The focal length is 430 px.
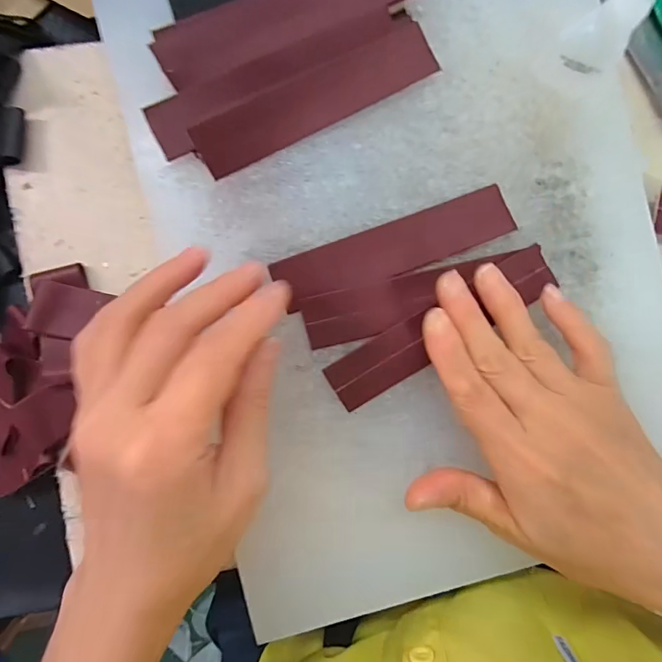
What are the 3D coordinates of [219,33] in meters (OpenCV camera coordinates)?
(-0.055, -0.146, 0.210)

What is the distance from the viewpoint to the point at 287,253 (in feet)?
0.715

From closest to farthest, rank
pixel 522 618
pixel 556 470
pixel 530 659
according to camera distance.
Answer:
pixel 556 470 → pixel 530 659 → pixel 522 618

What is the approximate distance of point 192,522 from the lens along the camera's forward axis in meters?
0.146

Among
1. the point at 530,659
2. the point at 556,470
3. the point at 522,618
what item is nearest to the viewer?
the point at 556,470

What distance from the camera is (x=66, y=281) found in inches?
8.80

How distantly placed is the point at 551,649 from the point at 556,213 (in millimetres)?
220

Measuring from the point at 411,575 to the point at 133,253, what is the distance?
0.229 meters

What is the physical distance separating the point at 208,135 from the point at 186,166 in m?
0.020

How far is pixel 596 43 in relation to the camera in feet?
0.618

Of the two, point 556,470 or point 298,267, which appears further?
point 298,267

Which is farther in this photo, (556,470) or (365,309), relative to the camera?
(365,309)

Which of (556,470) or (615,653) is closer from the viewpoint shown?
(556,470)

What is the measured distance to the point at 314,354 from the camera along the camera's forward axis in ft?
0.715

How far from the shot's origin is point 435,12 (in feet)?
0.723

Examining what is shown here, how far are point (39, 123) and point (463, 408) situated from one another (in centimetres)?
26.5

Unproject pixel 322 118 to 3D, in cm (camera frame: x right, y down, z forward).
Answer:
(-0.4, -10.9, 22.0)

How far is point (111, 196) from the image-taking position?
234 mm

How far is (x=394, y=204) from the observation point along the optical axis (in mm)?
220

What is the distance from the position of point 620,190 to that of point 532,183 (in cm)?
4.8

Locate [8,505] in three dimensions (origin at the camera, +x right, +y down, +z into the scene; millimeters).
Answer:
(-192, 104, 257)

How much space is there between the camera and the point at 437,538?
22.7 cm

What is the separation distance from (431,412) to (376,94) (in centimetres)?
16.7
